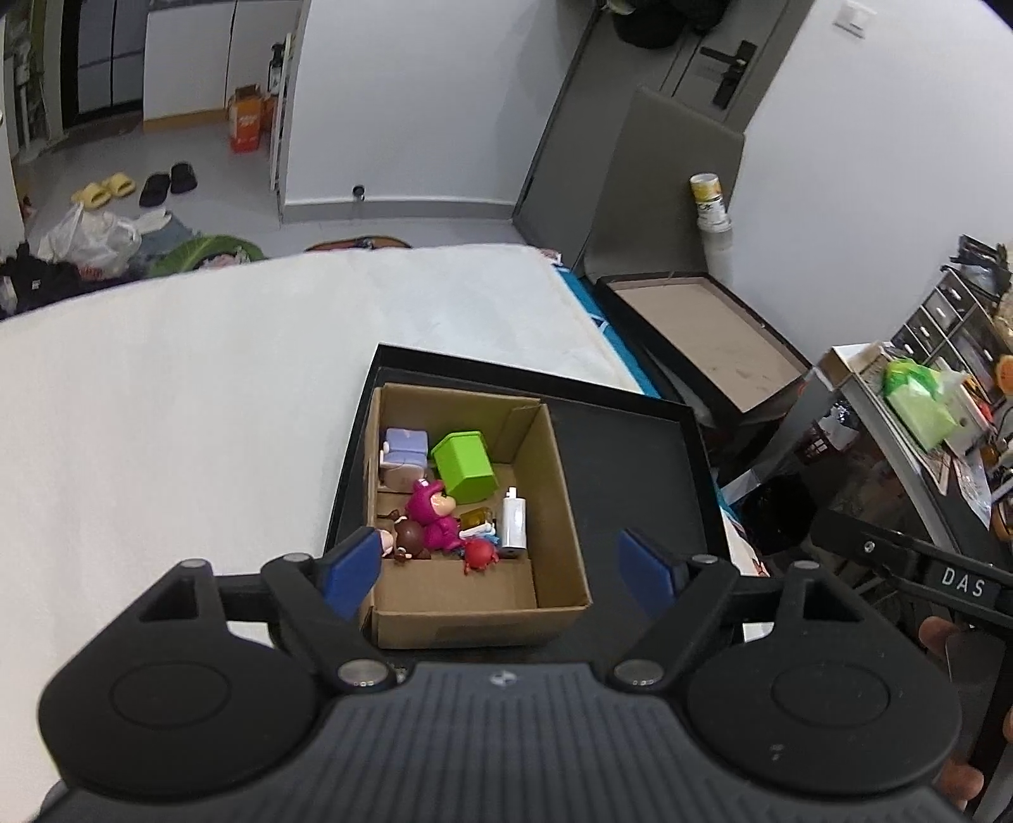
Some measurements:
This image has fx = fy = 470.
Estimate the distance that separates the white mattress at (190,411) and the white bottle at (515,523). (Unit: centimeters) 35.2 centimeters
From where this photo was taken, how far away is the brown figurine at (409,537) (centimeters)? 37.7 centimeters
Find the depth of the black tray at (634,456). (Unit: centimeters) 54.9 centimeters
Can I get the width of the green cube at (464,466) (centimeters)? 4.9 centimeters
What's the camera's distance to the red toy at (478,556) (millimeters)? 384 millimeters
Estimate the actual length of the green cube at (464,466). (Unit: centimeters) 6.8 centimeters
